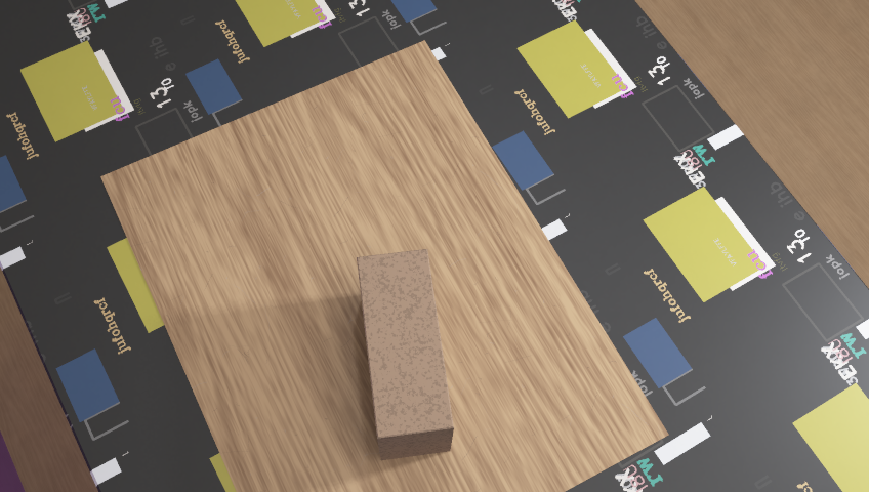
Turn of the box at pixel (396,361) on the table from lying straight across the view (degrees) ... 82
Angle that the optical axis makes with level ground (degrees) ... 66
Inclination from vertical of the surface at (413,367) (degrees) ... 90
